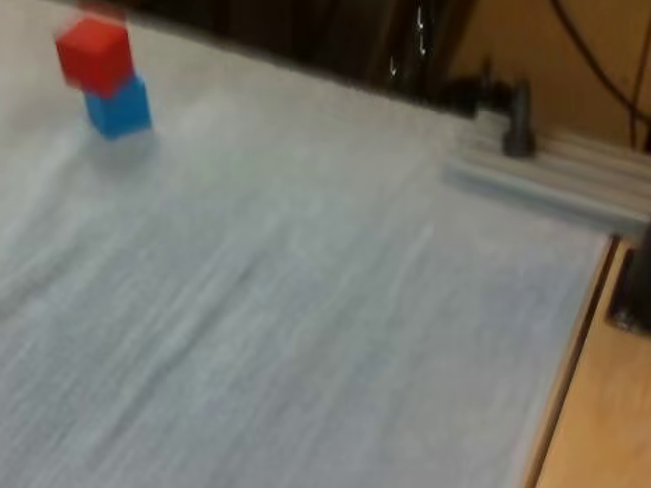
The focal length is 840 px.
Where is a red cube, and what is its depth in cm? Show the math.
Pixel: (93, 47)
Opposite edges: (88, 18), (101, 96)
Apparent size = sqrt((101 - 88)^2 + (96 - 18)^2) = 79 px
Actual size: about 6.1 cm
Depth = focal length * actual size / apparent size = 840 * 6.1 / 79 = 64.9 cm
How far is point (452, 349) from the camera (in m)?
0.531
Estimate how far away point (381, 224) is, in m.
0.622
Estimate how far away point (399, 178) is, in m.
0.660
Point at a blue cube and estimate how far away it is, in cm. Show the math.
Pixel: (118, 116)
Opposite edges: (91, 118), (146, 100)
Apparent size = sqrt((146 - 91)^2 + (118 - 100)^2) = 58 px
Actual size: about 4.4 cm
Depth = focal length * actual size / apparent size = 840 * 4.4 / 58 = 63.7 cm
